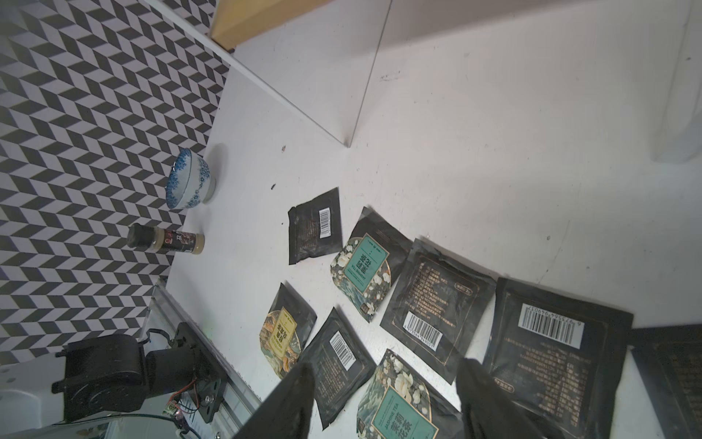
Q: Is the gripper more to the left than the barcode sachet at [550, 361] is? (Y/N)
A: Y.
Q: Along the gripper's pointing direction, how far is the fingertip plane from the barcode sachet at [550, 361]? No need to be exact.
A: The barcode sachet at [550, 361] is 0.05 meters ahead.
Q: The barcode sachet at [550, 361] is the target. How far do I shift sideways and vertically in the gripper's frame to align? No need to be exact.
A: It's 0.12 meters right and 0.05 meters down in the gripper's frame.
